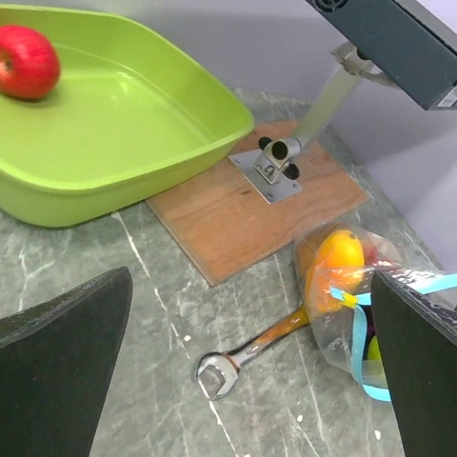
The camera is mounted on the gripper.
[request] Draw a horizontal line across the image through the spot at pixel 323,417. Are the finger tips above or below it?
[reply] above
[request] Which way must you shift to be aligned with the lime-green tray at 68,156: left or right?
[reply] left
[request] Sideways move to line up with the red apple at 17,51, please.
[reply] left by 26.8 centimetres
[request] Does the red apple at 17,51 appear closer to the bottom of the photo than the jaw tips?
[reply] no
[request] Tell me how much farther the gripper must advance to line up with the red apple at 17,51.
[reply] 34.5 centimetres
